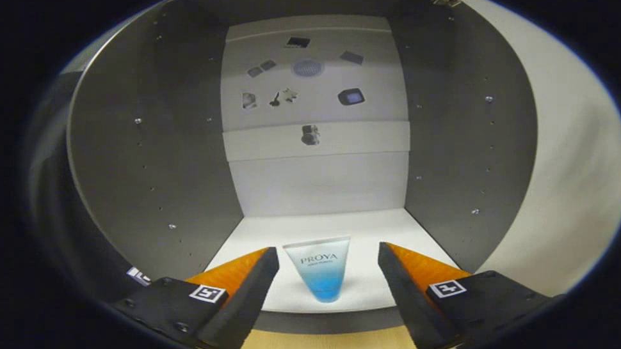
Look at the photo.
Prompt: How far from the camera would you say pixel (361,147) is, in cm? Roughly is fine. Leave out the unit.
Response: 39

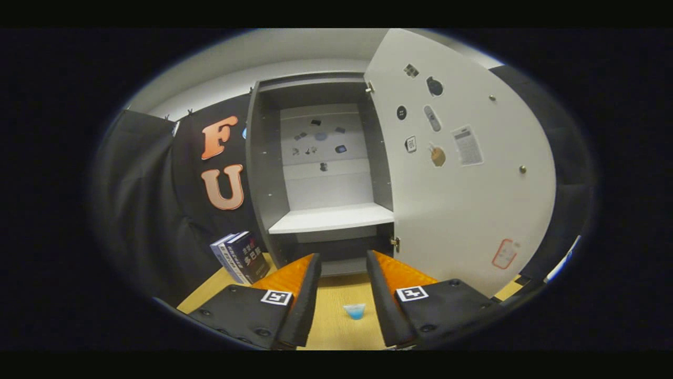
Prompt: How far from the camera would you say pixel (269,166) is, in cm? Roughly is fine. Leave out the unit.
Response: 53

